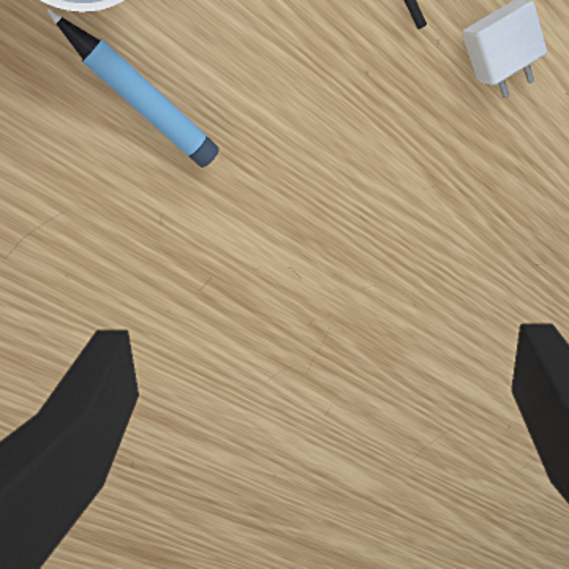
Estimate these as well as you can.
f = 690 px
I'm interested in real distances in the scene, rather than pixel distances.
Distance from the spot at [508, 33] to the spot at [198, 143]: 19.5 centimeters
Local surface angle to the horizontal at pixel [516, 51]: 0 deg
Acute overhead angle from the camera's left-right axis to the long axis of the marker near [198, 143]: 45 deg
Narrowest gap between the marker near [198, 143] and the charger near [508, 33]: 16.4 centimeters
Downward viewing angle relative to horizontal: 61 deg
